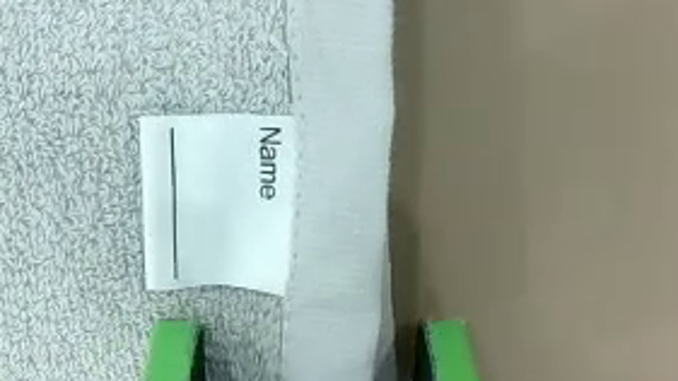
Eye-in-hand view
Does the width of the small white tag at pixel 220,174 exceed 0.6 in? Yes.
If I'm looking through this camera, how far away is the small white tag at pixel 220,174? 15.0 cm.
